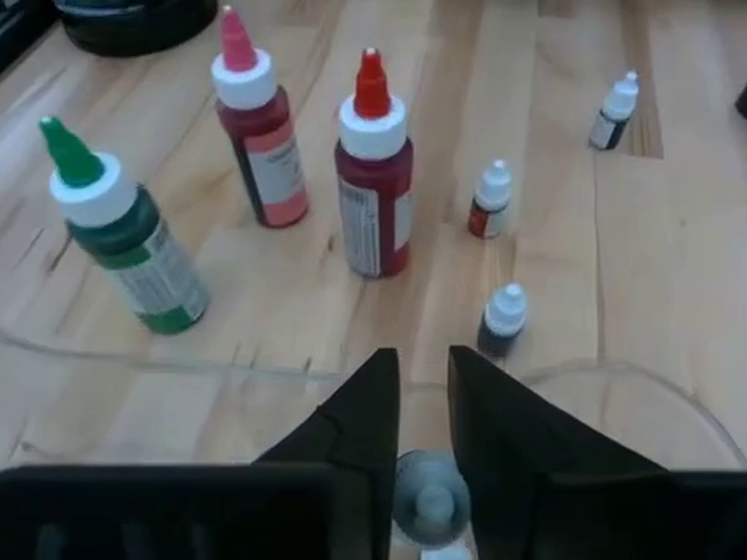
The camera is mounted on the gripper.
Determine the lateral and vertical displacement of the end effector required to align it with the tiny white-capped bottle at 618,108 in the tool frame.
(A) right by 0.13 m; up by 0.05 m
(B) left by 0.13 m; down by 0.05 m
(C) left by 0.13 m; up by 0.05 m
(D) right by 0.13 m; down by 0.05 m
(A)
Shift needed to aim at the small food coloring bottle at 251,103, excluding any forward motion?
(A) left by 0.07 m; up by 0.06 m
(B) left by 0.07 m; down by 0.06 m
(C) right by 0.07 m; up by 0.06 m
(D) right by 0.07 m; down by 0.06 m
(A)
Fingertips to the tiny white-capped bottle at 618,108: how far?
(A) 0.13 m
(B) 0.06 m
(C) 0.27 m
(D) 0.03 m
(C)
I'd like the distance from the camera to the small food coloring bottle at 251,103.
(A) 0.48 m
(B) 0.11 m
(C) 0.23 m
(C)
